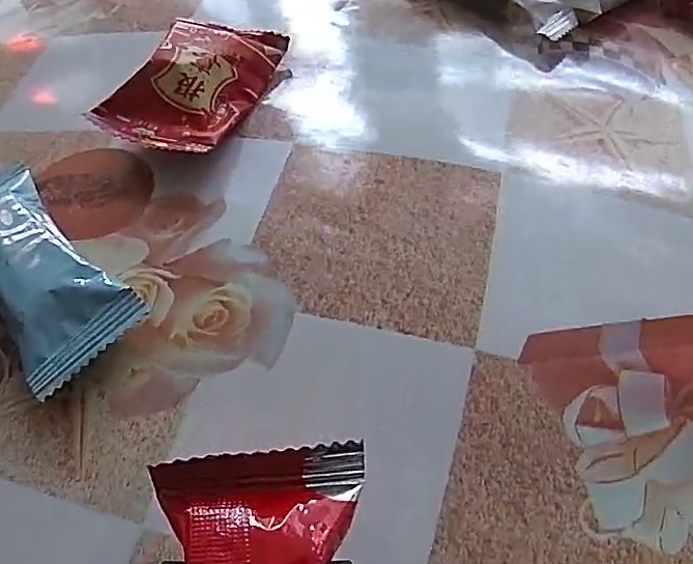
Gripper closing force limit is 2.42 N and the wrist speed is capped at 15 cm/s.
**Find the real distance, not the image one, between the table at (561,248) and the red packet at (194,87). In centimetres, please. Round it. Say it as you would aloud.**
twelve centimetres

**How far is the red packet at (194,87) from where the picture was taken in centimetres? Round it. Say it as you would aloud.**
twenty centimetres

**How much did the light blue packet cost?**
Can't tell from the photo.

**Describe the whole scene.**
Several small shiny wrapped packets, including red ones and a light blue one, lie on a glossy surface with a checkered pattern. The surface is printed with roses, a starfish and a ribbon-like bow, and bright light reflects off it near the top.

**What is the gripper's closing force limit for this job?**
The gripper's closing force limit is 2.42 N.

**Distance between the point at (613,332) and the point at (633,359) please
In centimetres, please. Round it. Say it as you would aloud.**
one centimetre

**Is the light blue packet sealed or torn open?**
The light blue packet looks sealed.

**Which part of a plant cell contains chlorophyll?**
Chlorophyll is found in the chloroplasts.

